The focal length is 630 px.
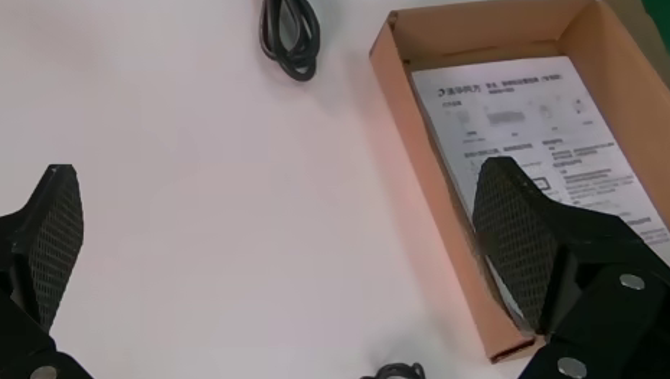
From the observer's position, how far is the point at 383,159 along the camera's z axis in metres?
0.46

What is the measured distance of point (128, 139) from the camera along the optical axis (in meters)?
0.41

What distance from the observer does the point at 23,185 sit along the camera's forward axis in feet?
1.24

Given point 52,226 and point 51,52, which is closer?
point 52,226

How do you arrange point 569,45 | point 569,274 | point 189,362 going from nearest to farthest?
point 569,274 < point 189,362 < point 569,45

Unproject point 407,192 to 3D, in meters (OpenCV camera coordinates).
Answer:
(0.048, 0.001, 0.454)

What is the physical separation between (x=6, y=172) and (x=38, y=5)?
143mm

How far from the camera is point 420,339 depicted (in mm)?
408

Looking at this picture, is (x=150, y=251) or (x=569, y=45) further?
(x=569, y=45)

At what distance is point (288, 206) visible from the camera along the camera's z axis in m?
0.42

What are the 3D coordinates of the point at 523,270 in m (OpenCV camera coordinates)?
(0.037, 0.016, 0.136)

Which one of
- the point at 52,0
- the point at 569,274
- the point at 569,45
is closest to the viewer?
the point at 569,274

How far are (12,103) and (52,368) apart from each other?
0.38 m

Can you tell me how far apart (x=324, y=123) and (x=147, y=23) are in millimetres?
155

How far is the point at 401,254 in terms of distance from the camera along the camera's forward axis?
0.43 meters

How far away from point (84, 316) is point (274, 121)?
0.612 feet

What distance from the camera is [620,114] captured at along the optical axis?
1.688 feet

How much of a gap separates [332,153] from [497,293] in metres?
0.14

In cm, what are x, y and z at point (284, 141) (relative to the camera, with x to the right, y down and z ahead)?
(-3.7, -3.4, 44.5)

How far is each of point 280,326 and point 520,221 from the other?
0.889 ft

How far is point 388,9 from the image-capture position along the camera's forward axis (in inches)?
20.91

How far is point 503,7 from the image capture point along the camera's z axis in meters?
0.49

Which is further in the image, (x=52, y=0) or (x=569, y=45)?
(x=569, y=45)
